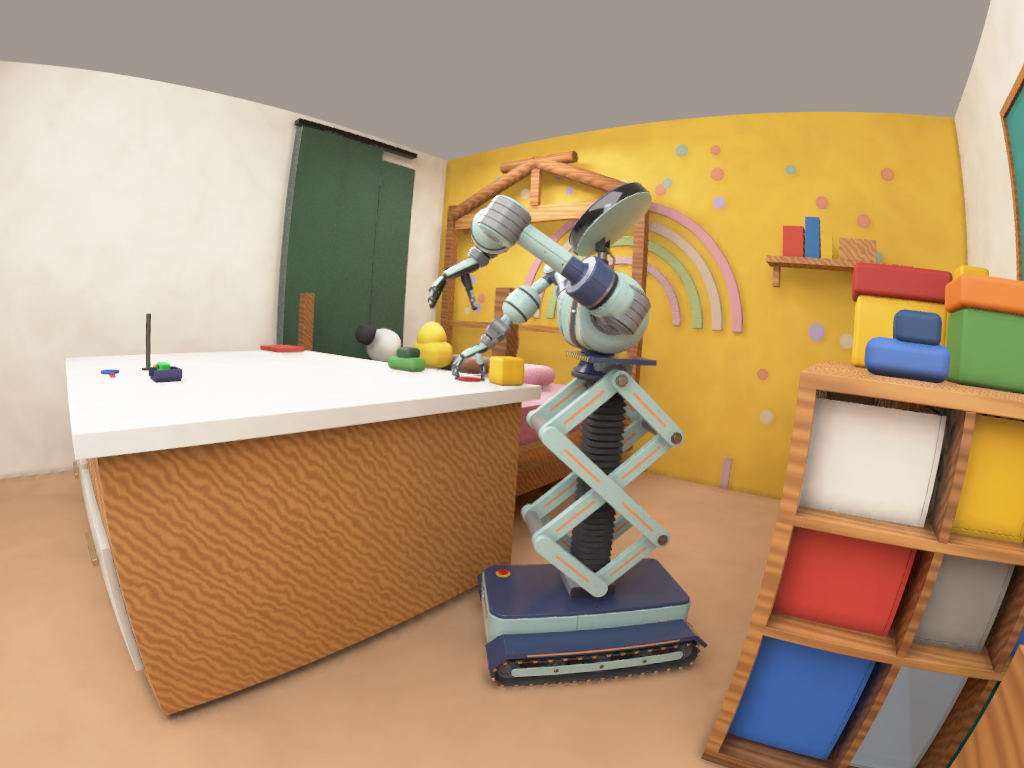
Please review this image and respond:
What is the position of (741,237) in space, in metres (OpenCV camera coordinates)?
(1.517, -0.968, 2.909)

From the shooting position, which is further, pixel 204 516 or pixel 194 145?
pixel 194 145

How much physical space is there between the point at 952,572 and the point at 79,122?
4.30 meters

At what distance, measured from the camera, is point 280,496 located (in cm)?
108.5

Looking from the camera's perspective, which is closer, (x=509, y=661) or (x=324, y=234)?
(x=509, y=661)

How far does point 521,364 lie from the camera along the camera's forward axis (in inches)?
69.39

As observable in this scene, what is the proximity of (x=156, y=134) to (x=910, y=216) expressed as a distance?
190.84 inches

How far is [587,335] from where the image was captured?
47.87 inches

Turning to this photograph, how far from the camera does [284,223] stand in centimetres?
328.2

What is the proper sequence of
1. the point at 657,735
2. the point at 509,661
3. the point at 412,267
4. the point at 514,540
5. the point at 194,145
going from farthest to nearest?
the point at 412,267 → the point at 194,145 → the point at 514,540 → the point at 509,661 → the point at 657,735

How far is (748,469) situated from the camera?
2.98 meters

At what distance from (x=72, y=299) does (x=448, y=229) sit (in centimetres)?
312.7

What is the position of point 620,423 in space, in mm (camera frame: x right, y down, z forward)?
(301, 110, 1338)

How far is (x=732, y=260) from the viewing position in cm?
296.4

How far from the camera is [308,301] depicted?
3214 mm

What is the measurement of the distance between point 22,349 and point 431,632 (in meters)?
2.91

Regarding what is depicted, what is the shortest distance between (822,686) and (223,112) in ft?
13.94

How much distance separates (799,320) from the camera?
2.72 metres

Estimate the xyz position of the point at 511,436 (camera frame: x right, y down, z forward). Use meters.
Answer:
(-0.002, 0.193, 1.801)

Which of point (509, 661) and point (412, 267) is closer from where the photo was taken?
point (509, 661)

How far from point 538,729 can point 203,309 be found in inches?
126.18

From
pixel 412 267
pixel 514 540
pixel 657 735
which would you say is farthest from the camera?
pixel 412 267

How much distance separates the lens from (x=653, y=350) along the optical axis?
3.37 metres
